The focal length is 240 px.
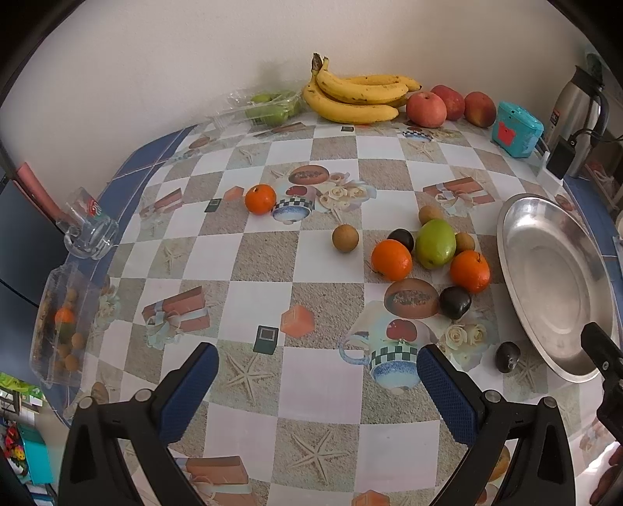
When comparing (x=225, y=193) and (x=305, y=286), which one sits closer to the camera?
(x=305, y=286)

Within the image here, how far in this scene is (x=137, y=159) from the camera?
1.505ft

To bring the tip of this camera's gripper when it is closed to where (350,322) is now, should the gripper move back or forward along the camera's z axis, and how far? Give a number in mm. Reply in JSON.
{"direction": "forward", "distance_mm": 70}

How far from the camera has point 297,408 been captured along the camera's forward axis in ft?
0.562

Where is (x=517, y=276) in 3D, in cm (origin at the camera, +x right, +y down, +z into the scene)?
(21.8, 0.3, 19.1)

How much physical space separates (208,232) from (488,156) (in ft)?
1.451

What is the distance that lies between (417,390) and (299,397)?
96mm

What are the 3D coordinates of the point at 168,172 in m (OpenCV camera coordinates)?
(-0.274, -0.188, 0.353)

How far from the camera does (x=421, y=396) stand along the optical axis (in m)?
0.162

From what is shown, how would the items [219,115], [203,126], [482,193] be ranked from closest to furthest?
[482,193], [219,115], [203,126]

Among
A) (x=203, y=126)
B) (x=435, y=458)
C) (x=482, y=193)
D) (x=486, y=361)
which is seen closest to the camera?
(x=435, y=458)

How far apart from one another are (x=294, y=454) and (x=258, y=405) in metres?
0.052

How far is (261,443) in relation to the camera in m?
0.159

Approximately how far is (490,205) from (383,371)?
0.247m

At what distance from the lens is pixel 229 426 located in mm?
167

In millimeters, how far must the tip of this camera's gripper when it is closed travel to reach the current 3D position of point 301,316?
79

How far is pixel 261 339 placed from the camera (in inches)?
7.98

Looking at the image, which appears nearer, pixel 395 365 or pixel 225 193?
pixel 395 365

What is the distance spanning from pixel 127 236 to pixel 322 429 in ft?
1.292

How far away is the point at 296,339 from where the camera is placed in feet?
0.650

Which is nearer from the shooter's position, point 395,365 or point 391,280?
point 395,365

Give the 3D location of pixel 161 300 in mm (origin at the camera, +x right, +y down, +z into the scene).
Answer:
(-179, 30, 236)

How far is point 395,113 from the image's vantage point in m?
0.325

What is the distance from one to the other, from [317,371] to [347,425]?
52 millimetres

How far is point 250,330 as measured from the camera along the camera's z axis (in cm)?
20.8

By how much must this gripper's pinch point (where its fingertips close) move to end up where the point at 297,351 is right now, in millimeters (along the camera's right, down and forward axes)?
(-15, 30, 63)

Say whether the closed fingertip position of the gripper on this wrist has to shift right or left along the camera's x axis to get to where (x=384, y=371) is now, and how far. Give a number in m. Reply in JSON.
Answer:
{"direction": "right", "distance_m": 0.056}
